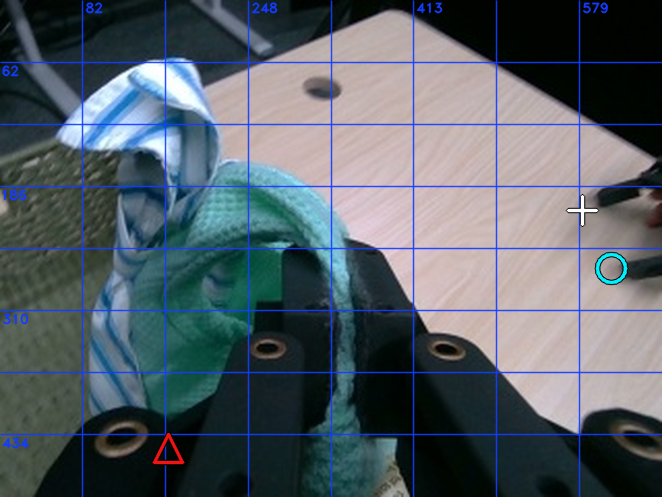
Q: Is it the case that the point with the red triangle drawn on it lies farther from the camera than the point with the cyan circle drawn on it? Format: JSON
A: {"estimate": false}
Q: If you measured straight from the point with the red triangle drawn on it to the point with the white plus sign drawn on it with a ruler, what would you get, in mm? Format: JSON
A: {"estimate_mm": 560}
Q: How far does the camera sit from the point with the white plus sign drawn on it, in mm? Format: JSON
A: {"estimate_mm": 523}
